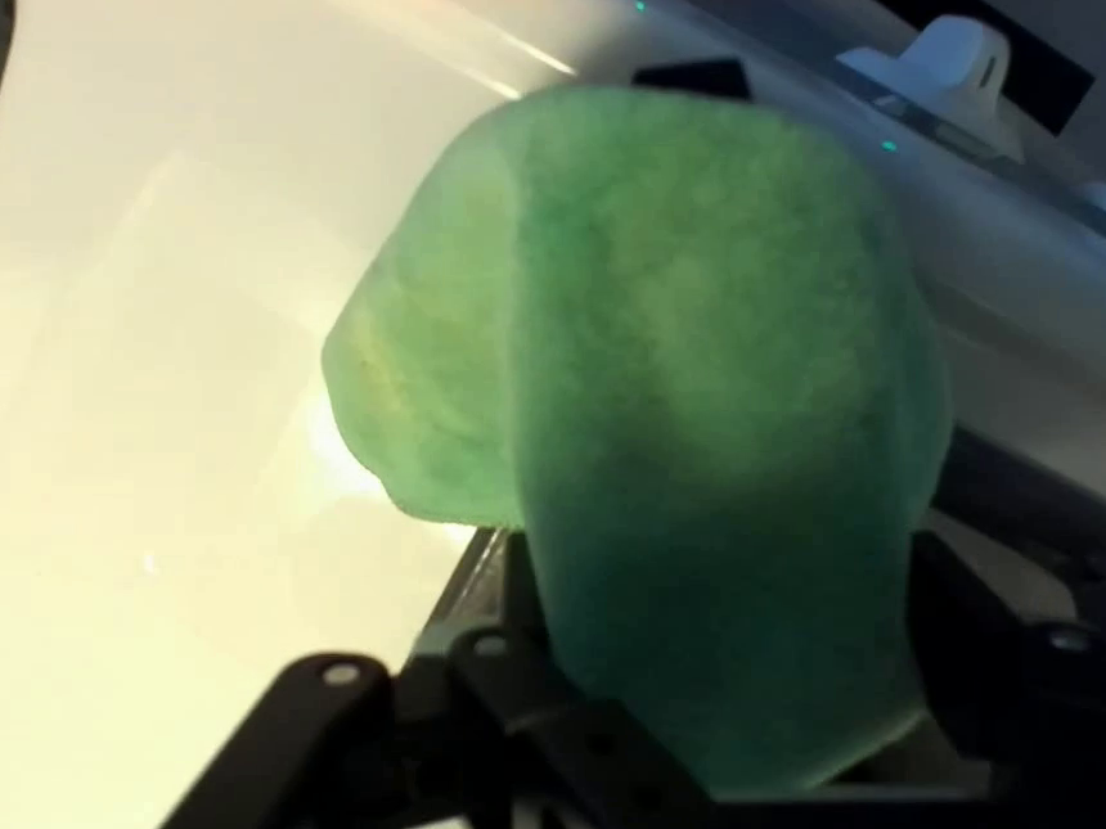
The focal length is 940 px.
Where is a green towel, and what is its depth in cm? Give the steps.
Location: (633, 368)
Edge pixels: (539, 576), (893, 223)
Size in the image = √((893 - 539)² + (576 - 223)²) = 500 px
Actual size ≈ 6.9 cm
Depth = focal length × actual size / size in the image = 940 × 6.9 / 500 = 13.0 cm
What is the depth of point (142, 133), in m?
0.207
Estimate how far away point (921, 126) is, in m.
0.233
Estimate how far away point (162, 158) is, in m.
0.209
